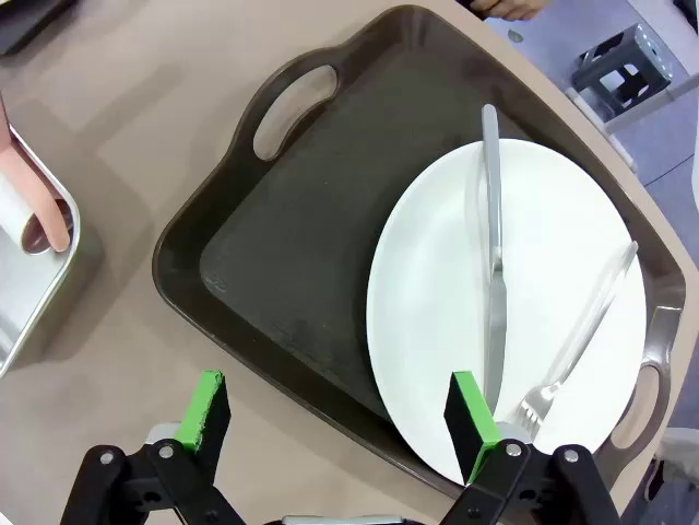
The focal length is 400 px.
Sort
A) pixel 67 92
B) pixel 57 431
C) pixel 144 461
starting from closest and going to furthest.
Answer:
pixel 144 461, pixel 57 431, pixel 67 92

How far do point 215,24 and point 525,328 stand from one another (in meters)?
0.34

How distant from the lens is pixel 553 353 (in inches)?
10.99

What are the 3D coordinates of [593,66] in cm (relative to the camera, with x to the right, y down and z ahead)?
(101.7, -84.8, 128.7)

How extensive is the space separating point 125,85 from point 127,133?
4.3 cm

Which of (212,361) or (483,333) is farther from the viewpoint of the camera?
(483,333)

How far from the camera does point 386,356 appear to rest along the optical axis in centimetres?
23.8

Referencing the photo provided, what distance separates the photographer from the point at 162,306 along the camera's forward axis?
22.8 cm

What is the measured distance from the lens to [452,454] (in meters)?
0.24

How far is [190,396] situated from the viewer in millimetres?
224

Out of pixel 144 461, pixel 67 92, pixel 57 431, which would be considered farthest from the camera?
pixel 67 92

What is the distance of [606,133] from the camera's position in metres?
1.39

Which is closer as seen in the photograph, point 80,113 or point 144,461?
point 144,461

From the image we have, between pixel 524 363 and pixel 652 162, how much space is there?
176.5cm

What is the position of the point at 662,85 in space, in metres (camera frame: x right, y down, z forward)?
(1.301, -0.763, 1.154)

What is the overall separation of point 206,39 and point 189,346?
0.22 m

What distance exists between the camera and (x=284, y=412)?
236 mm

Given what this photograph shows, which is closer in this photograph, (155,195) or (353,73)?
(155,195)

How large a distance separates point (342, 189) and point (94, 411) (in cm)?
22.3

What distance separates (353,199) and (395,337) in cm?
9.4

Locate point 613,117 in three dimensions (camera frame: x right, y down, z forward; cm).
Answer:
(119.9, -69.1, 144.1)

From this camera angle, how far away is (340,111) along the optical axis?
0.27 m

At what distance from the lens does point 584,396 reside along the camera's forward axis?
0.28 metres
